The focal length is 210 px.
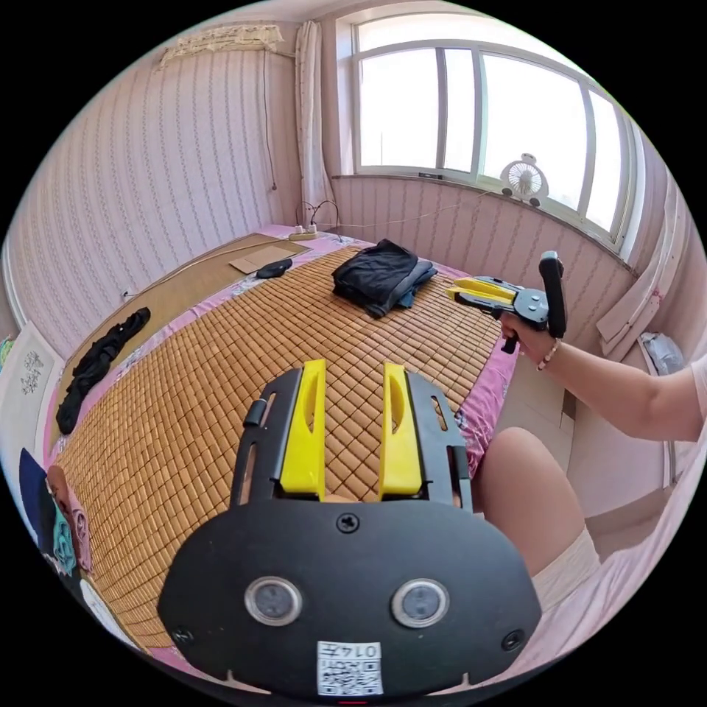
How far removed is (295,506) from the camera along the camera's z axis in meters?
0.049

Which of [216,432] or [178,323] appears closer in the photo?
[216,432]

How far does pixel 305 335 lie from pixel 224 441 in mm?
345

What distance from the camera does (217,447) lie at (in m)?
0.356

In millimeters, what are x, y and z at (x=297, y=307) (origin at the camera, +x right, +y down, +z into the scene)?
(-191, -176, 667)

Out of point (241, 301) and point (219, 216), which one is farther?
point (219, 216)

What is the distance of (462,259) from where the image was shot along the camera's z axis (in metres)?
1.267

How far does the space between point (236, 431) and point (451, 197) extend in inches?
64.74

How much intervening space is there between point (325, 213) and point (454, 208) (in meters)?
1.174

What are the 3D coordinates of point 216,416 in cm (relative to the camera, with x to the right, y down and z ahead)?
(-31.7, 13.0, 40.5)

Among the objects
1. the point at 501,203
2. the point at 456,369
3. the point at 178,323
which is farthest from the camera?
the point at 501,203

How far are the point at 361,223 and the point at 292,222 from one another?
0.733 metres

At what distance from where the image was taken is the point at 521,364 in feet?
3.909

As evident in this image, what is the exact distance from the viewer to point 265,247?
3.867 ft

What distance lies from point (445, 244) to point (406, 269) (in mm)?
933

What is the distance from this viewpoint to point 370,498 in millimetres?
296

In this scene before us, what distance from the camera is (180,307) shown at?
2.489 feet

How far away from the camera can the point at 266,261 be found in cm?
97.9

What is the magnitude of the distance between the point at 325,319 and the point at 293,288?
26.4 centimetres

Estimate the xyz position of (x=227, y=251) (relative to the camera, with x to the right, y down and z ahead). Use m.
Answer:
(-0.930, -0.793, 1.228)

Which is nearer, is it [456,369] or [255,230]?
[456,369]

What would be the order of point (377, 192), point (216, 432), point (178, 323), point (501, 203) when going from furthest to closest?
point (377, 192), point (501, 203), point (178, 323), point (216, 432)

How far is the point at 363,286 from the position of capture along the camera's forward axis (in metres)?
0.641
